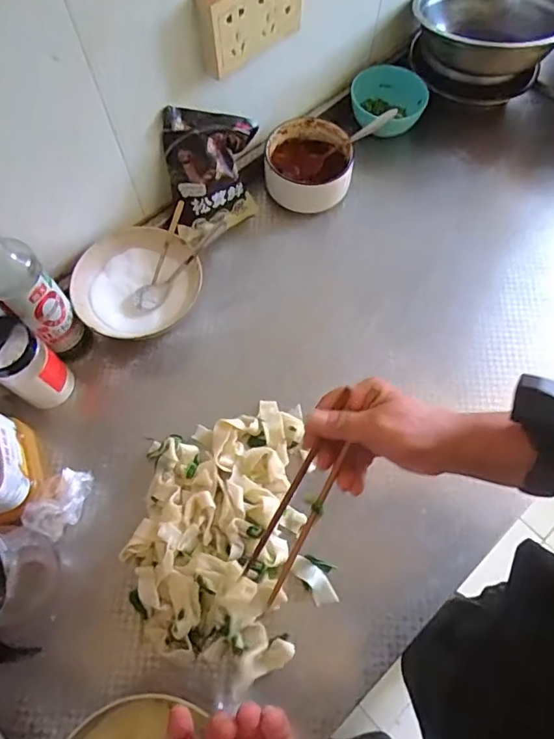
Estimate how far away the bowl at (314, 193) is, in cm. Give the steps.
Endpoints: (308, 117), (308, 214)
Actual size ≈ 14.5 cm
Size in pixels = 214 - 117 = 97 px
Focal length ≈ 490 px
Depth = focal length × actual size / size in pixels = 490 × 14.5 / 97 = 73.2 cm
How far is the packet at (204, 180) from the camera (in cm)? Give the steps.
Endpoints: (198, 110), (198, 239)
Actual size ≈ 17.4 cm
Size in pixels = 239 - 110 = 129 px
Depth = focal length × actual size / size in pixels = 490 × 17.4 / 129 = 66.1 cm
